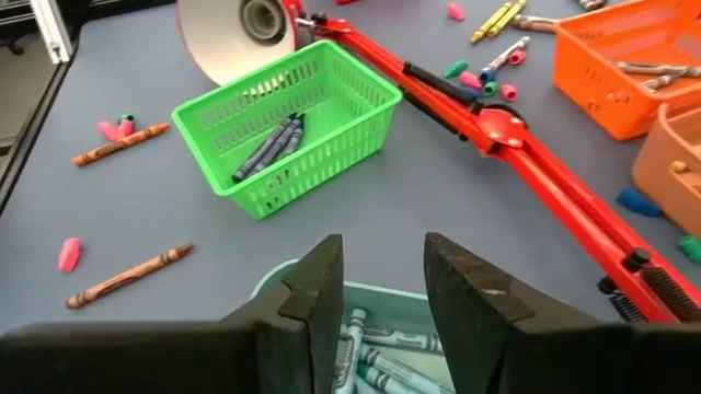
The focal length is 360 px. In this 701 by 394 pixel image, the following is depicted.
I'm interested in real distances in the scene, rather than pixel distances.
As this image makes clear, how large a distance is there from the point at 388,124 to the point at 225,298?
0.177 meters

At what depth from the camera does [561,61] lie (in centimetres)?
31.4

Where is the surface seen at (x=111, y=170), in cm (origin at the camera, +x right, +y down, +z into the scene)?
(-22.4, -2.7, 33.3)

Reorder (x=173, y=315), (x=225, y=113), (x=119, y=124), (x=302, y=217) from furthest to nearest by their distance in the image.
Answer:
(x=119, y=124) → (x=225, y=113) → (x=302, y=217) → (x=173, y=315)

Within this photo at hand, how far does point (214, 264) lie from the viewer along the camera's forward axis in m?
0.262

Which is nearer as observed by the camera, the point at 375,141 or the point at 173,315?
the point at 173,315

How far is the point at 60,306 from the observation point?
25.5cm

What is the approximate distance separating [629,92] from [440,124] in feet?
0.442

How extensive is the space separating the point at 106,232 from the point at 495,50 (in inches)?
16.23

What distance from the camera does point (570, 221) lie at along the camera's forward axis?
0.208 metres

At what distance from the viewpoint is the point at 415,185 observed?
0.286 metres

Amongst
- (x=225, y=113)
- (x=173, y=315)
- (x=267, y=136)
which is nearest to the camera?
(x=173, y=315)

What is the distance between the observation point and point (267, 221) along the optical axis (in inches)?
11.03

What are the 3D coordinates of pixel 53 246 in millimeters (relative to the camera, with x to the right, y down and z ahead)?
(-241, 39, 287)

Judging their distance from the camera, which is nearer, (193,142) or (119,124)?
(193,142)

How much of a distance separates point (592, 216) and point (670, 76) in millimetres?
213

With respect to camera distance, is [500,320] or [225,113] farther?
[225,113]

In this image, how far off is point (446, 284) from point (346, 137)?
0.622 feet

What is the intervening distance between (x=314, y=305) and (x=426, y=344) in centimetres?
16.6

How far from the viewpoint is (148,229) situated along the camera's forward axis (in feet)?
0.945

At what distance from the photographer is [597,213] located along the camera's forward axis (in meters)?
0.212

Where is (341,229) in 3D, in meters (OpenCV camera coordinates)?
(-0.006, 0.023, 0.270)

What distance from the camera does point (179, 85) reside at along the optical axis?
1.320ft
